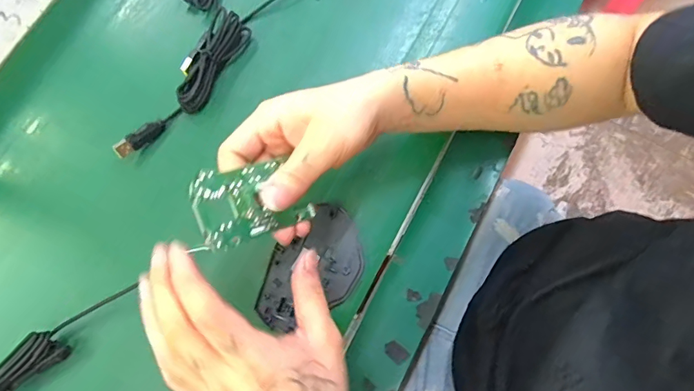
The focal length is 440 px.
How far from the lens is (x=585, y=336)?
1.052 feet

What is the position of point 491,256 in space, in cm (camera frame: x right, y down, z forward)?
(17.1, 7.2, 52.0)

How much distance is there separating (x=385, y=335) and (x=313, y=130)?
17.8cm

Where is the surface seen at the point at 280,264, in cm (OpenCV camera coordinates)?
(-5.5, 5.7, 36.7)

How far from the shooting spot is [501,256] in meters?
0.511

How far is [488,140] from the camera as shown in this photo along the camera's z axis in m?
0.394

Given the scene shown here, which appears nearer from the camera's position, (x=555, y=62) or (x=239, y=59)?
(x=555, y=62)

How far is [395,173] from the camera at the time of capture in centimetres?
40.7

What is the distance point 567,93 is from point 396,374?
0.253m

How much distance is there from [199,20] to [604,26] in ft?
1.215

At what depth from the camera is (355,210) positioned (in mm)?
387

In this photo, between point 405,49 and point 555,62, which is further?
point 405,49

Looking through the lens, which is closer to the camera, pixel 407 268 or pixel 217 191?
pixel 217 191

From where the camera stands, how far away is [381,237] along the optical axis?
385mm

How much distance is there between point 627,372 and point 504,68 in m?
0.220

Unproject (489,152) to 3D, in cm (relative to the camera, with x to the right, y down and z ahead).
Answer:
(12.7, -3.8, 39.3)

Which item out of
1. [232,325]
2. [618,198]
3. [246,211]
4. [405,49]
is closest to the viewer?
[232,325]

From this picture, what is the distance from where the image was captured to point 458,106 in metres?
0.333

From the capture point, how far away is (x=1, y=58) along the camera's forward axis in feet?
1.409

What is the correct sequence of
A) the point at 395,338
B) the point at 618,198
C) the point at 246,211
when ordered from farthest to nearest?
the point at 618,198
the point at 395,338
the point at 246,211

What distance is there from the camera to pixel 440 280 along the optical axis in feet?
1.196

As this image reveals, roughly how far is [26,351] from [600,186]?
4.160ft

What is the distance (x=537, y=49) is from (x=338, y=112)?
0.160 m
